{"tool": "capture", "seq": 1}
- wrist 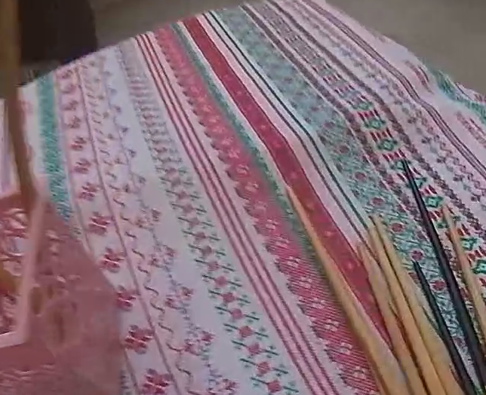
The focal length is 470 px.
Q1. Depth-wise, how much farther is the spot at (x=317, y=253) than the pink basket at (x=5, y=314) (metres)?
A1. 0.037

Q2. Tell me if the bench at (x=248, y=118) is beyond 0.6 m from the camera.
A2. no

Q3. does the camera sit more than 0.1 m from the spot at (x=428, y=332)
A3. yes

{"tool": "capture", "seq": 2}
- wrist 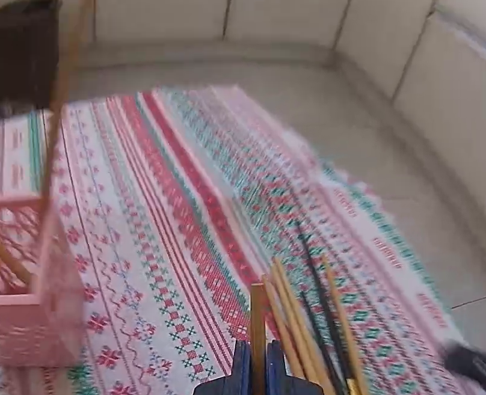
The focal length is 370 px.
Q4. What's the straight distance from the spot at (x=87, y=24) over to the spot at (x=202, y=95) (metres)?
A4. 0.746

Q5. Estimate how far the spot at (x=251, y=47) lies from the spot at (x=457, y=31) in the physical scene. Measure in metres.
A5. 0.677

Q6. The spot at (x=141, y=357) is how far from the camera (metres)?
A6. 0.233

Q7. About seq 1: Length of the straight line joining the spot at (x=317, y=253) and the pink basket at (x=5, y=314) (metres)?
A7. 0.180

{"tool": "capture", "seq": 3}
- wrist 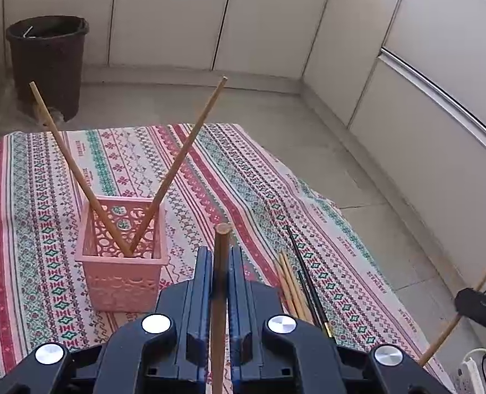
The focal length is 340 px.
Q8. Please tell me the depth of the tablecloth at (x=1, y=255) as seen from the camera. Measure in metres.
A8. 0.323

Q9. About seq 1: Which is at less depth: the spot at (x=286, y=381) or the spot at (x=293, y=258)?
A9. spot at (x=286, y=381)

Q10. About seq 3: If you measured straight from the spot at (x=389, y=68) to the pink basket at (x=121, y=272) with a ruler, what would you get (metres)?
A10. 0.990

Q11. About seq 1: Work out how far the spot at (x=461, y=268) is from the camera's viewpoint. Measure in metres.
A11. 0.239

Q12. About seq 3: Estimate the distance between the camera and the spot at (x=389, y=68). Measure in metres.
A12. 0.944

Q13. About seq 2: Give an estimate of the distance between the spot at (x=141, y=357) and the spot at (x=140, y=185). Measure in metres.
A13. 0.165

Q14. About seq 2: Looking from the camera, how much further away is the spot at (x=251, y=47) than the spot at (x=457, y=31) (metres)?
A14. 0.482

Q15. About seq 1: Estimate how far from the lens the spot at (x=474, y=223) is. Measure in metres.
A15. 0.259

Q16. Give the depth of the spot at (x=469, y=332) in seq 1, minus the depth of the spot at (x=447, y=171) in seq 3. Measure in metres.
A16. -0.576

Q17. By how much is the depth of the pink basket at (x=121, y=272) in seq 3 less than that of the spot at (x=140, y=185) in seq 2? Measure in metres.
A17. 0.070

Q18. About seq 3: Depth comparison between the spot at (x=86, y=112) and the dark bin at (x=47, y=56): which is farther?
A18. spot at (x=86, y=112)

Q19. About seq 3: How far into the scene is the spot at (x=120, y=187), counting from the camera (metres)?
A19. 0.445

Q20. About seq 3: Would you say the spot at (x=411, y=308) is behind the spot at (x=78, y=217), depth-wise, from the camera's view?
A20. yes

